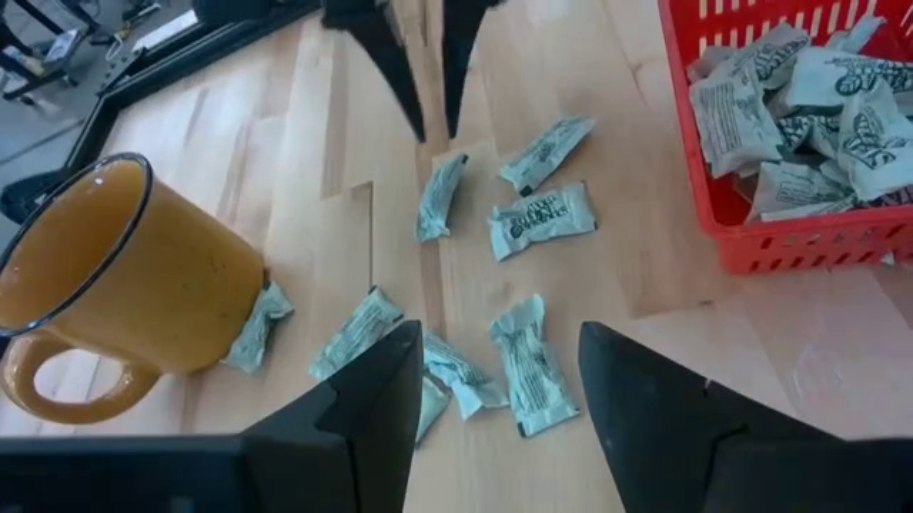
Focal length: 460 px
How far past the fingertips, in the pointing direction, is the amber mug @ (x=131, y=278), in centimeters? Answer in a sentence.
Ignoring sideways offset, the amber mug @ (x=131, y=278) is ahead of the fingertips along the tool axis by 11.1 centimeters.
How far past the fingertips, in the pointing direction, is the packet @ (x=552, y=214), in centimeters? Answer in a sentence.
Ignoring sideways offset, the packet @ (x=552, y=214) is ahead of the fingertips along the tool axis by 13.8 centimeters.
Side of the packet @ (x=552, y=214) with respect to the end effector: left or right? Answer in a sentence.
From the hand's current position, the packet @ (x=552, y=214) is to the right.
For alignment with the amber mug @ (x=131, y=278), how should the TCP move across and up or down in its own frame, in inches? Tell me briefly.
You'd move 6.8 inches left and 1.2 inches down.
